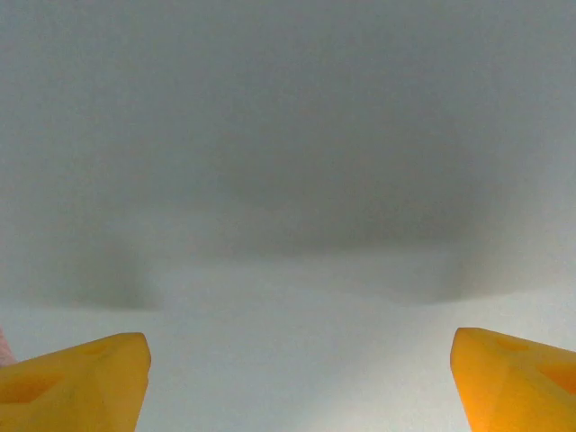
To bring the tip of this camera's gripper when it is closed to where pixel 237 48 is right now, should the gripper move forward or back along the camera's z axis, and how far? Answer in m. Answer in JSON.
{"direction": "back", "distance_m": 0.017}

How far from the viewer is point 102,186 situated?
89mm

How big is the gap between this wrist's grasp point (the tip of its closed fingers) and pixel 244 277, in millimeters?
24

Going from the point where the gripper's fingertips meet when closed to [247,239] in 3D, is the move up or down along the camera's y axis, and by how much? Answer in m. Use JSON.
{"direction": "up", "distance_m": 0.029}

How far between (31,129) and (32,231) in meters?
0.03

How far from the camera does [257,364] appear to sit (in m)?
0.12

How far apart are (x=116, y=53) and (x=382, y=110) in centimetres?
6.0

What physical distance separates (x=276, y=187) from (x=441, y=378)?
8.7cm

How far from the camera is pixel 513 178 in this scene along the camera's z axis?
3.47 inches

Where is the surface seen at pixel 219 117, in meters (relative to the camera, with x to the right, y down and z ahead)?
(-0.017, -0.023, 0.082)

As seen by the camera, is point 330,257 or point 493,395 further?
point 330,257

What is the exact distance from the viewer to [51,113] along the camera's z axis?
0.08 meters

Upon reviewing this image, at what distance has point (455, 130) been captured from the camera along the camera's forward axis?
0.272ft

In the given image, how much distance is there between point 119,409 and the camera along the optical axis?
0.260ft

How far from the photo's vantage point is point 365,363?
115 mm

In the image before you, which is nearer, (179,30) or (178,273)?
(179,30)

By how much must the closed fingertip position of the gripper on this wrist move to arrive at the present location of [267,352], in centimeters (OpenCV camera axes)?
(-0.9, 0.8, 2.0)

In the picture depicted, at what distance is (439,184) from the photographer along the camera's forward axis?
3.50 inches

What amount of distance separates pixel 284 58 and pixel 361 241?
1.96 inches

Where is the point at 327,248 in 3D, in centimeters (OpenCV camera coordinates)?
(0.9, 0.9, 9.7)

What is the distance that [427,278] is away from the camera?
10.1 centimetres

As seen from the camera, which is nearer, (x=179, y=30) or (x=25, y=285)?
(x=179, y=30)

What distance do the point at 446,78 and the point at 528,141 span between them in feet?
0.09

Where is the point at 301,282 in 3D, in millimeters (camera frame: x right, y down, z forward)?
(3, 19, 101)

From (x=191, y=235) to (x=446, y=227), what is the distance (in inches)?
2.69
